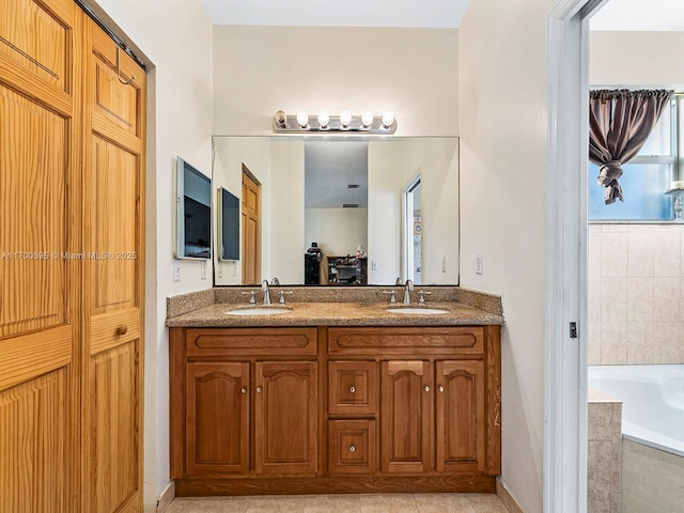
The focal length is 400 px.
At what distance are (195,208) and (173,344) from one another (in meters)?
0.72

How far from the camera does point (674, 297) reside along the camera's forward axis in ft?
8.59

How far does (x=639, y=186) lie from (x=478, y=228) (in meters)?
1.28

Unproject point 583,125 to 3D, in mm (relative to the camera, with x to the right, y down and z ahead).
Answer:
(904, -491, 1508)

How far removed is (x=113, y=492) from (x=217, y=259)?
1385 mm

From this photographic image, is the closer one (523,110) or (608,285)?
(523,110)

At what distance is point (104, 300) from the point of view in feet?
4.76

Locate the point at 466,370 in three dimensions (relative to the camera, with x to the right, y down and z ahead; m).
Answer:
(0.62, 0.57, 2.02)

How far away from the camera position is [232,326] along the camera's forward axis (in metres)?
1.97

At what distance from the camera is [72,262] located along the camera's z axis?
1.26m

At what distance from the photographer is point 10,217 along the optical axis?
3.33ft

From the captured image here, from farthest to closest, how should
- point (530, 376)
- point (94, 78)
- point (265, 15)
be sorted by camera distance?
point (265, 15), point (530, 376), point (94, 78)

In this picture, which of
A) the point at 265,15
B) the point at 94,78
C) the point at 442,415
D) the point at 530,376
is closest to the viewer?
the point at 94,78

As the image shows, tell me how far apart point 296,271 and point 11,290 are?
5.64ft

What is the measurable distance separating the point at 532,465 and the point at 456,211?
5.01 feet

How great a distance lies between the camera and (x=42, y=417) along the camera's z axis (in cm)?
113

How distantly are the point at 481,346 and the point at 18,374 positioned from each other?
6.00ft

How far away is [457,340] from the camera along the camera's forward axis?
202 centimetres

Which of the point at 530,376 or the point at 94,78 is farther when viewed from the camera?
the point at 530,376

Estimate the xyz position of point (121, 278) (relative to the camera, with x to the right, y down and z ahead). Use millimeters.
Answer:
(-860, 85, 1566)

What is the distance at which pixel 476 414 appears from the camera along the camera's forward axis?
201 centimetres

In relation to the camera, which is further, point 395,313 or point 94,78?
point 395,313

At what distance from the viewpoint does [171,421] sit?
1929 mm
